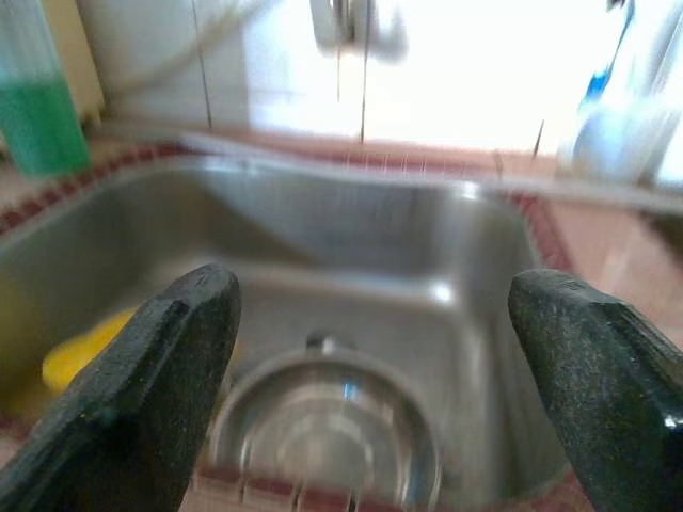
Question: Estimate, in the real 3D scene, the distance from the point at <260, 453> to the steel bowl @ <326, 428>. Tell me briefly.
Answer: About 0.055 metres, straight-line.

Question: Estimate, in the real 3D scene, the distance from the point at <345, 205> to the point at <291, 400>. Tell me briefly.
Answer: About 0.203 metres, straight-line.

Question: Estimate, in the real 3D scene, the distance from the point at <107, 356> to the point at <415, 197>. Tell me briefly.
Answer: About 0.393 metres, straight-line.

Question: Estimate, in the real 3D scene, the distance from the point at <286, 26> to the point at <240, 166>. Tell me briefly.
Answer: About 0.158 metres, straight-line.

